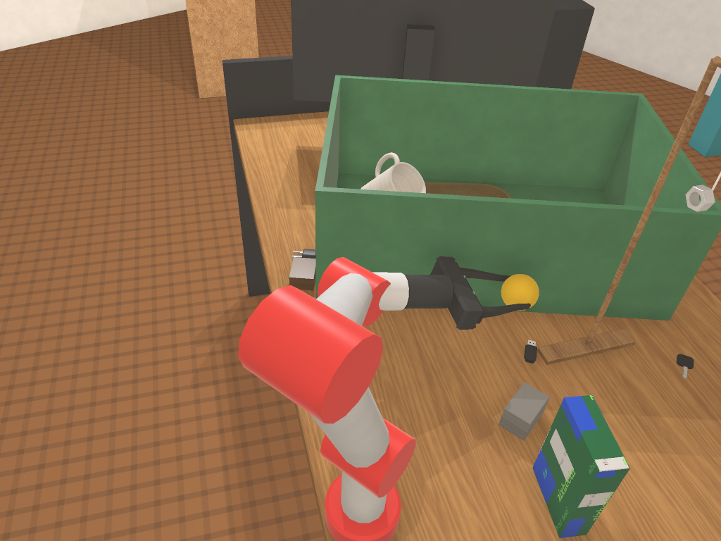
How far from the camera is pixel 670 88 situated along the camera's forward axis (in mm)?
3179

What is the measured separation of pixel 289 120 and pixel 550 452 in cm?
103.6

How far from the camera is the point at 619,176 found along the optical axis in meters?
1.22

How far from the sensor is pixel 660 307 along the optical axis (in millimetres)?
989

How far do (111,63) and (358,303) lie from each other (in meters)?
3.05

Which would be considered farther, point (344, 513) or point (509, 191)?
point (509, 191)

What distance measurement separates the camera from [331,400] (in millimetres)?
390

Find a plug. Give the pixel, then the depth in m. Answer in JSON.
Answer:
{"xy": [530, 351], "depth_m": 0.931}

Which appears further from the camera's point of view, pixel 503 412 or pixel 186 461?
pixel 186 461

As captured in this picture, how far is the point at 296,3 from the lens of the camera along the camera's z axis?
1200 millimetres

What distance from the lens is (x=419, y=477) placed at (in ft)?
2.54

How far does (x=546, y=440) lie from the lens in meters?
0.74

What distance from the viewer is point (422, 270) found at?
957mm

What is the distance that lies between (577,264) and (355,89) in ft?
1.79

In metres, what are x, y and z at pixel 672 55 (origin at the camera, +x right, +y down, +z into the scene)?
(1.661, -1.147, 3.176)

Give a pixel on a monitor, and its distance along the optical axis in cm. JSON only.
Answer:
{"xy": [417, 41], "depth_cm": 121.7}

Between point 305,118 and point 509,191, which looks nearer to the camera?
point 509,191

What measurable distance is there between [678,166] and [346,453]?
0.78 meters

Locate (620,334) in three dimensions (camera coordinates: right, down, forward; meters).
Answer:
(0.420, 0.104, 0.962)
